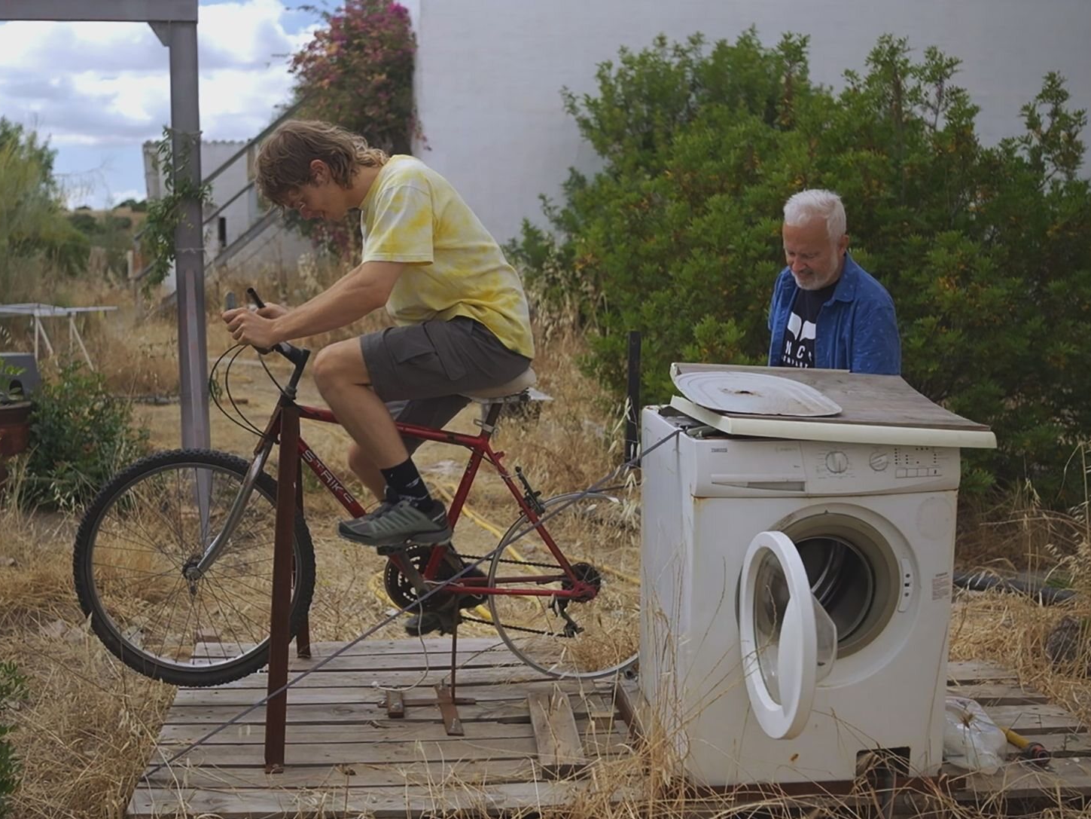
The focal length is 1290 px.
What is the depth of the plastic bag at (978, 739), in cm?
323.4
